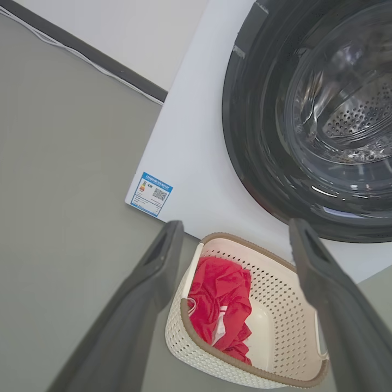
Input: How much more depth does the basket at (273, 305) have than the spot at pixel (347, 119)? I need it in cm. A rough figure will do. Format: JSON
Output: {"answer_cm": 20}
Input: Is the spot at pixel (354, 249) farther from the camera than the spot at pixel (180, 121), or is it the other way around? Format: JSON
Output: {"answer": "spot at pixel (354, 249)"}
Input: dist the spot at pixel (40, 352) to the basket at (273, 305)? I need it in cm. A rough figure will do. Format: JSON
Output: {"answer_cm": 45}
